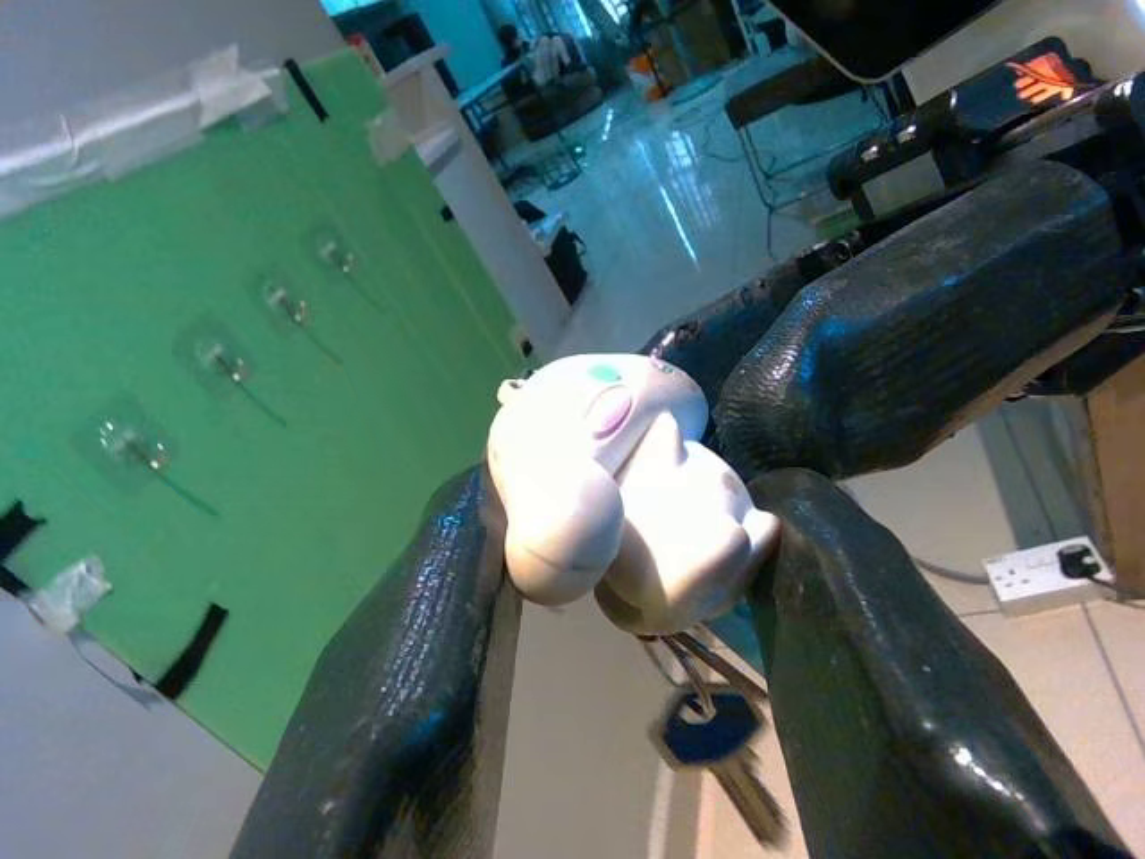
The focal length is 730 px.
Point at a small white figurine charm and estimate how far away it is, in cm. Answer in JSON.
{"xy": [621, 509], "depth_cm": 7.8}
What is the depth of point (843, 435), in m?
0.100
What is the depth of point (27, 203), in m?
0.411
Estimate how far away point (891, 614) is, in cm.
6.5
